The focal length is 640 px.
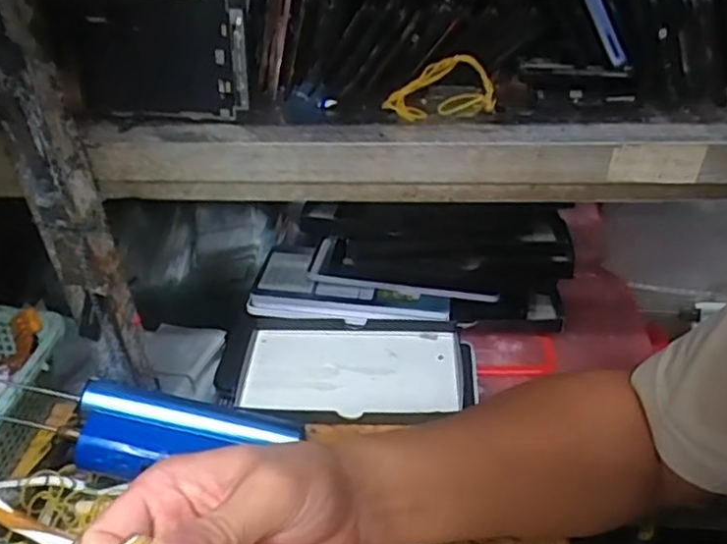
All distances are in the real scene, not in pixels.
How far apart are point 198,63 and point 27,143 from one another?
10.6 centimetres

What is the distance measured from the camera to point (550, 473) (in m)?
0.371

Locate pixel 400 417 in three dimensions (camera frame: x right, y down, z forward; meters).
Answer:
(0.027, 0.108, 0.474)

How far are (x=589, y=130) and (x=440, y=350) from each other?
0.775 feet

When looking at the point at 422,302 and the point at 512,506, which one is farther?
the point at 422,302

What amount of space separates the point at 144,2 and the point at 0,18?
0.085 meters

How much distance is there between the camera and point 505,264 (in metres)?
0.552

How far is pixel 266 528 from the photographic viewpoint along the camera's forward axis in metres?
0.260

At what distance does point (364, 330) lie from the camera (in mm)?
557

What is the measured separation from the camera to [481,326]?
1.915ft

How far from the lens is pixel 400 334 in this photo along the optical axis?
554 mm

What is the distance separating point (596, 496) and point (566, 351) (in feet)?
0.731

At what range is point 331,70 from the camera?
1.409ft

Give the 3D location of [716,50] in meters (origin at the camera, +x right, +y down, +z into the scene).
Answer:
(0.200, -0.126, 0.368)

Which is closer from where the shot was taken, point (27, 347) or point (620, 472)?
point (620, 472)

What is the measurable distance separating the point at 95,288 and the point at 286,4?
0.686 ft

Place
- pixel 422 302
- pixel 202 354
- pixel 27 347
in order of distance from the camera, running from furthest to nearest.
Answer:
pixel 202 354 → pixel 422 302 → pixel 27 347

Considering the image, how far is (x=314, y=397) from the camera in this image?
0.507m

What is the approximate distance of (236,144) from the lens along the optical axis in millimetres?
375

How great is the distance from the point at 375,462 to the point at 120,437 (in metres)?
0.183

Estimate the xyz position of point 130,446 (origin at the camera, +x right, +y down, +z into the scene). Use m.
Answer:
(-0.149, 0.112, 0.411)

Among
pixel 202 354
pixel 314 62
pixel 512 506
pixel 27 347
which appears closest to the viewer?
pixel 512 506

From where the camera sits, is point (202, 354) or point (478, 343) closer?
point (478, 343)
